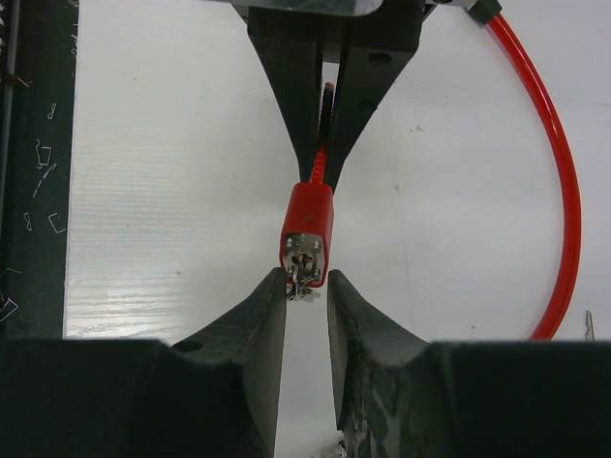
The spot at (594, 264) is at a depth of 13.9 in.
The depth at the spot at (122, 61) is 10.6 in.
The distance from the camera to the spot at (396, 183) is 12.2 in.
From the lens, the spot at (343, 236) is about 11.4 in away.
The spot at (23, 123) sits 10.2 in from the camera.
